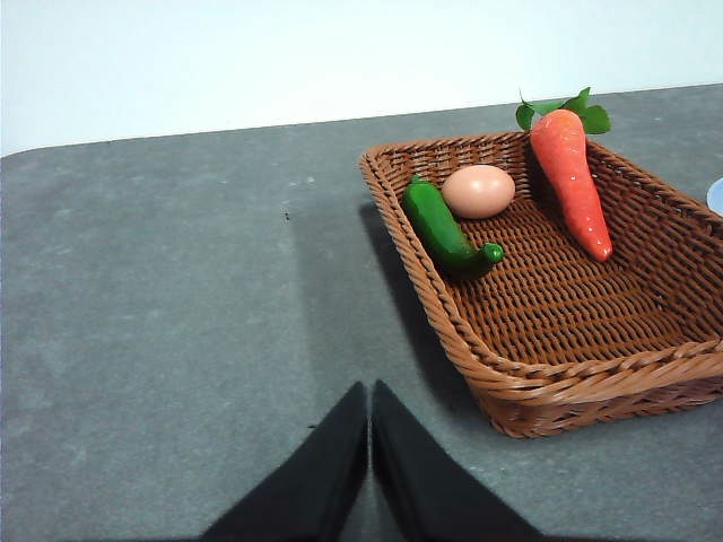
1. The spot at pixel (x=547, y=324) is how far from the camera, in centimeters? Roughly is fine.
approx. 32 cm
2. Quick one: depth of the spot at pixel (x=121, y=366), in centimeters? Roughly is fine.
approx. 31 cm
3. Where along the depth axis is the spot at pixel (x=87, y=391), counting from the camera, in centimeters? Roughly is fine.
approx. 30 cm
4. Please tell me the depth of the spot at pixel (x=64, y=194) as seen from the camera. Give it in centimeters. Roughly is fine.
approx. 54 cm
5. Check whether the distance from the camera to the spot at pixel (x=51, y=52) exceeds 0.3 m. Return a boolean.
true
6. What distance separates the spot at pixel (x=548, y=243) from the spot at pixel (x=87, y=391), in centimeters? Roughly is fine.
approx. 33 cm
